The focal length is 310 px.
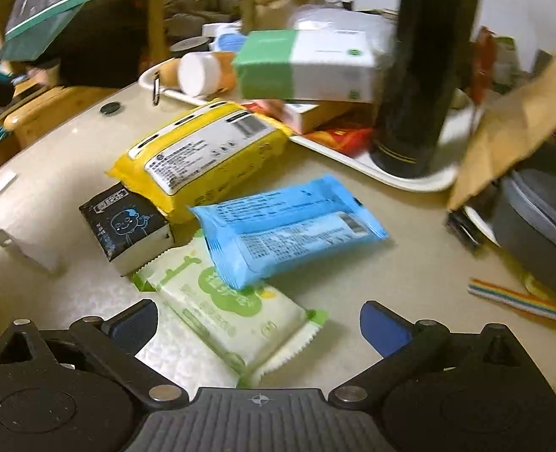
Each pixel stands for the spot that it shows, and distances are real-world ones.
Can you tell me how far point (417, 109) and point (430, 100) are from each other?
0.048 ft

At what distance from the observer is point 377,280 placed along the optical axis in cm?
21.5

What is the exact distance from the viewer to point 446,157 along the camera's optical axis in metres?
0.29

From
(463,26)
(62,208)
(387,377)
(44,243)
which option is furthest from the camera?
(62,208)

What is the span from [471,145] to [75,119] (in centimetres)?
48.7

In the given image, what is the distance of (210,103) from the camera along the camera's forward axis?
28.0cm

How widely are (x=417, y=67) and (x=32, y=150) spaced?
0.45 m

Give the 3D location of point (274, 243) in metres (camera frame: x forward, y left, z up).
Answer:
(0.201, 0.002, -0.011)

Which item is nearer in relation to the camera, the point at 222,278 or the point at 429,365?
the point at 429,365

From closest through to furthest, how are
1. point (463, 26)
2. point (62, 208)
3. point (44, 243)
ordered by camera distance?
point (463, 26)
point (44, 243)
point (62, 208)

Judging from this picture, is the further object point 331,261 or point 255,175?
point 255,175

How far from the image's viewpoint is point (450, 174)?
0.27m

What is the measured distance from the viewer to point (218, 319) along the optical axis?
169 mm

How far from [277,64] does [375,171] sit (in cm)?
13.0

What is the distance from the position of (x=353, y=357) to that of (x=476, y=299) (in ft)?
0.36

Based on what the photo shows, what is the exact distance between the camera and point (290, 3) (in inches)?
15.44

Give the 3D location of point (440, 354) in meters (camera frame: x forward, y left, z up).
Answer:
(0.073, -0.045, -0.035)

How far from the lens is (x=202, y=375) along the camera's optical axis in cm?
16.9

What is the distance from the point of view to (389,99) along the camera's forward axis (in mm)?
248

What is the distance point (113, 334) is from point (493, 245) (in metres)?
0.28

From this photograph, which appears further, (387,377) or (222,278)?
(222,278)

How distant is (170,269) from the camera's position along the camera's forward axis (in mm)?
191

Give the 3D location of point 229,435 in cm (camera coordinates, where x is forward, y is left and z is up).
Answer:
(4.5, 0.8, -3.6)
